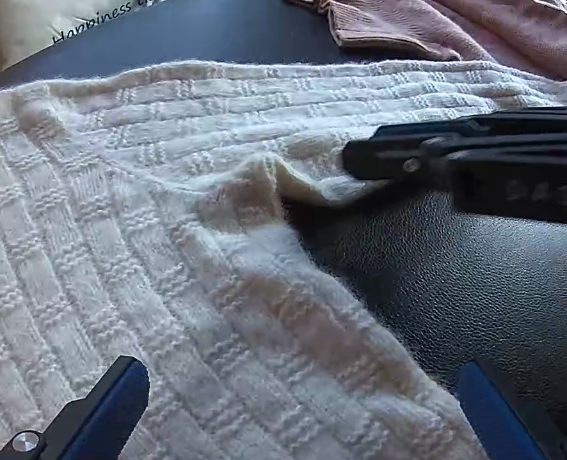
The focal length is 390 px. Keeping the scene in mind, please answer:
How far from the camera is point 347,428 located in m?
0.125

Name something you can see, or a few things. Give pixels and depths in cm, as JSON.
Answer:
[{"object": "dark table", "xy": [472, 283], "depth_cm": 18.1}, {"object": "pink sweater", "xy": [440, 2], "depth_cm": 38.0}, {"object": "cream knitted sweater", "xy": [120, 245], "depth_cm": 16.2}]

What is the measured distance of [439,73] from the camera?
11.16 inches

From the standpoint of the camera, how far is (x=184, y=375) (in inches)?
5.21

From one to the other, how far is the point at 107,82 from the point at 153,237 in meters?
0.123

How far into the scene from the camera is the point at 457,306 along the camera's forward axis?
0.171 meters

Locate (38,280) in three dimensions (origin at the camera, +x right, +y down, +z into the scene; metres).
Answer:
(-0.107, 0.021, 0.146)

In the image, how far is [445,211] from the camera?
8.09 inches

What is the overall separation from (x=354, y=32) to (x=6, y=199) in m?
0.293

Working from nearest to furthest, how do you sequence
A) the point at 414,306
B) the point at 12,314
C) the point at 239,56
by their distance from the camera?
the point at 12,314, the point at 414,306, the point at 239,56

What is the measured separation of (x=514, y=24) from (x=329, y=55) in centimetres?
24.2

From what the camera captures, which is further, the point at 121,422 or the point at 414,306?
the point at 414,306

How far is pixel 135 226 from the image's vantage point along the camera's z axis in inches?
6.62

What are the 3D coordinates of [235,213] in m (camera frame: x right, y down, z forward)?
(-0.021, -0.008, 0.176)

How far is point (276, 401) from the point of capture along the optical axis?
0.130 meters

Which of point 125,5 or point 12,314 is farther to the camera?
point 125,5

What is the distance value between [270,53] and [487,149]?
8.79 inches

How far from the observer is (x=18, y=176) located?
0.175m
